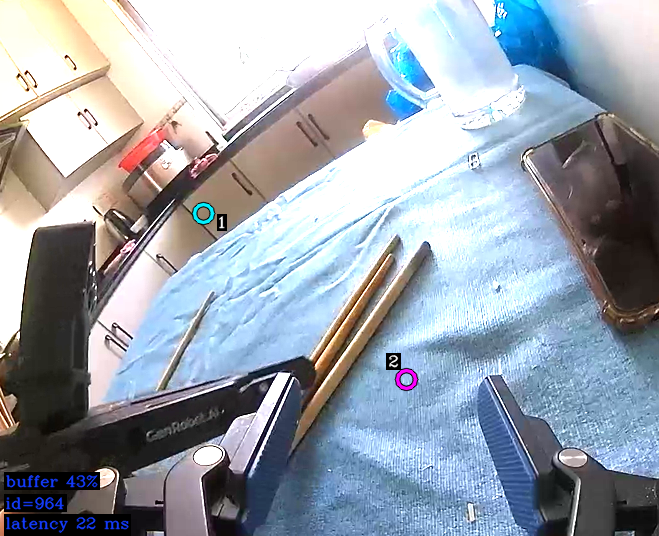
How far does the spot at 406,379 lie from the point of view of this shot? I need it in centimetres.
It's roughly 17.5 cm from the lens.

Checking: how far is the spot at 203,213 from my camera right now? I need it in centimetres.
170.1 cm or so.

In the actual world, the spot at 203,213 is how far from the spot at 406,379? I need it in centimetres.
They're about 167.7 cm apart.

